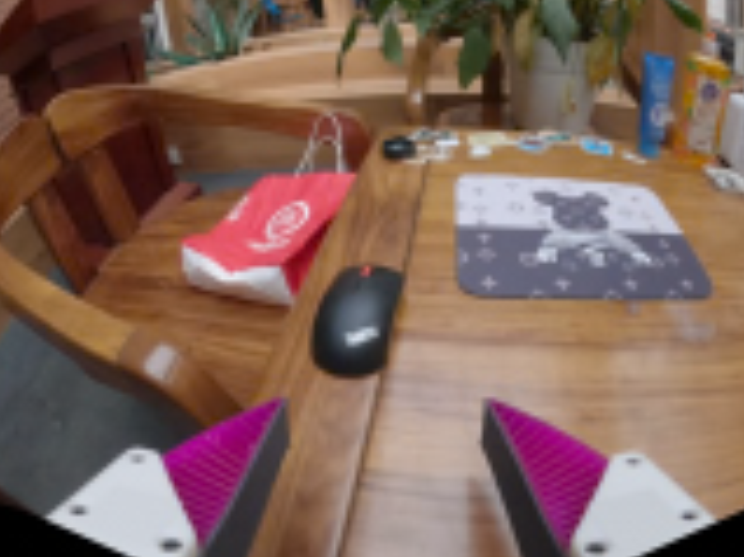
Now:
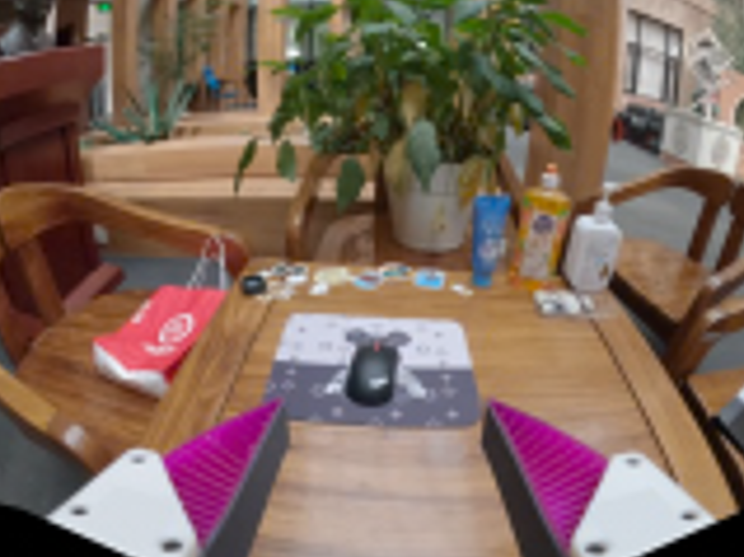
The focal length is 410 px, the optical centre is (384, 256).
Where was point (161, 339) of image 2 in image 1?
[268, 234]
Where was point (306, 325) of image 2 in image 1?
[482, 186]
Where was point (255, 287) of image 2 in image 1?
[401, 151]
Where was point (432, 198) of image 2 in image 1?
[560, 77]
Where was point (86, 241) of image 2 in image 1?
[158, 161]
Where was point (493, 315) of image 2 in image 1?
[677, 185]
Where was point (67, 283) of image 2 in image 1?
[139, 206]
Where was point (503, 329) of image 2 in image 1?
[692, 199]
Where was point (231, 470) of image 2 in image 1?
on the gripper
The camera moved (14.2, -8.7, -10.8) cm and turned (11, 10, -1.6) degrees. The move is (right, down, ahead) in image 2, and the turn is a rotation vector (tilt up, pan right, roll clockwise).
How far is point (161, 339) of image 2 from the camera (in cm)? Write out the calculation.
Match in image 1: (268, 234)
Lens distortion: too large to triangulate
Depth by eye ~ 72.6 cm
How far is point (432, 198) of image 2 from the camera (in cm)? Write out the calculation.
Match in image 1: (560, 77)
Lens distortion: too large to triangulate
Depth by eye ~ 108.2 cm
